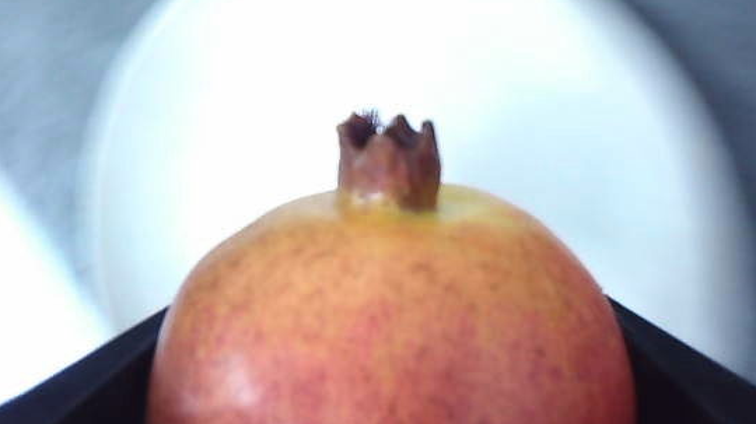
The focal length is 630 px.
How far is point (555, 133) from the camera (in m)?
0.189
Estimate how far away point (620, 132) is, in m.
0.179
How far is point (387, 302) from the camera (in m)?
0.077
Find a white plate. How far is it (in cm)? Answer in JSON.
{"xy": [441, 17], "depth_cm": 19.3}
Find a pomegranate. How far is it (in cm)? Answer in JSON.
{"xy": [395, 342], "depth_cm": 7.5}
